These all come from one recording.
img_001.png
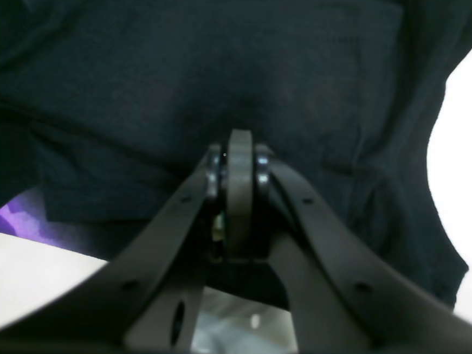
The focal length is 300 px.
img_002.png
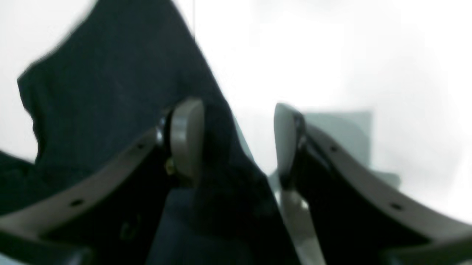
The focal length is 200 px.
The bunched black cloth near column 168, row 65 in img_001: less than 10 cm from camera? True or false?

False.

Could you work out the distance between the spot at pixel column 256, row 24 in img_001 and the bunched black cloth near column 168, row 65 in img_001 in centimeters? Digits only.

5.9

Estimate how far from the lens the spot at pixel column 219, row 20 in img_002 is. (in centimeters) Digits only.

15.2

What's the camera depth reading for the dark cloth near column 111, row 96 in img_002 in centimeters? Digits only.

15.2

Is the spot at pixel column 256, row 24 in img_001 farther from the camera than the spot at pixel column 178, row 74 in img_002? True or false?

True.

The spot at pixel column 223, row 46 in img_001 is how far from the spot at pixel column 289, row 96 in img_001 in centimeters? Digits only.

5.0

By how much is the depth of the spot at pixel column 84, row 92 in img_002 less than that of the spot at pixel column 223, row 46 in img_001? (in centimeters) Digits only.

2.7

